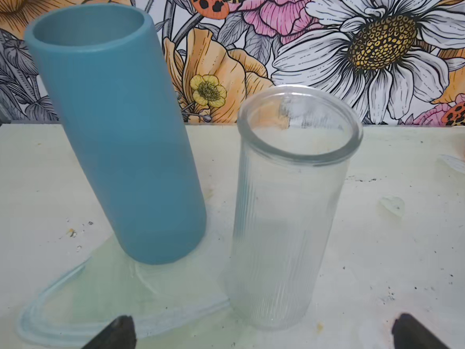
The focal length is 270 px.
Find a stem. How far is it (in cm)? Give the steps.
Pixel: (197, 18)
Endpoints: (173, 41), (200, 14)
Apparent span = sqrt((200 - 173)**2 + (41 - 14)**2) = 38 px
True span ~ 5.3 cm
Distance = focal length * true span / apparent span = 270 * 5.3 / 38 = 37.7 cm
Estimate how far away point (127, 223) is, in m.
0.234
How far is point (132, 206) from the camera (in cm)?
21.9
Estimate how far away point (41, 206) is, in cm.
32.9
